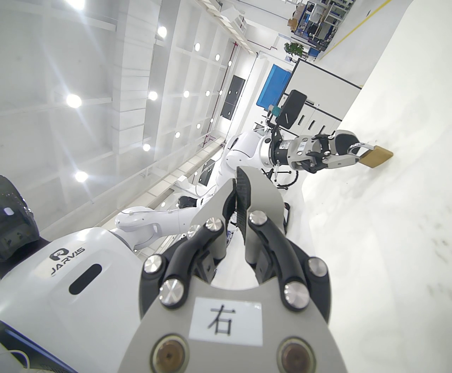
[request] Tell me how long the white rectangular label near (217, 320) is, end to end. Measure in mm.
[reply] 22
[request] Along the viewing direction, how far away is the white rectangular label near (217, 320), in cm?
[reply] 5.1
